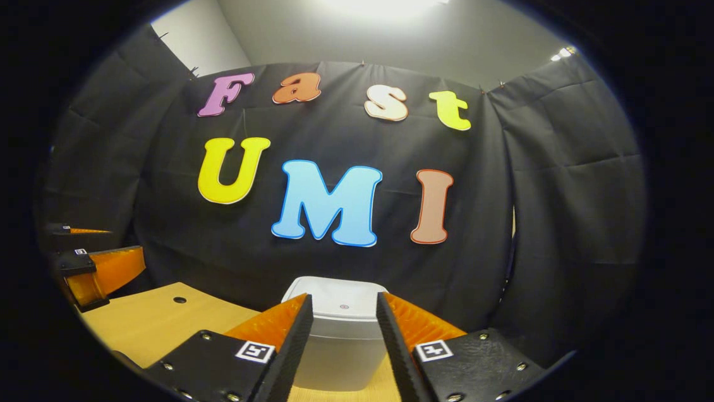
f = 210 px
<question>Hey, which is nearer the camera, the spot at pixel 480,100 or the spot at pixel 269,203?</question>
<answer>The spot at pixel 269,203.</answer>
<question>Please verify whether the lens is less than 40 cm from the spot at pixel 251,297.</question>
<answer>No.</answer>
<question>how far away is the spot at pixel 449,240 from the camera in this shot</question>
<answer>~70.8 cm.</answer>
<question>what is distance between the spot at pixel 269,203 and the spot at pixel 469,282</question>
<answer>~84.2 cm.</answer>
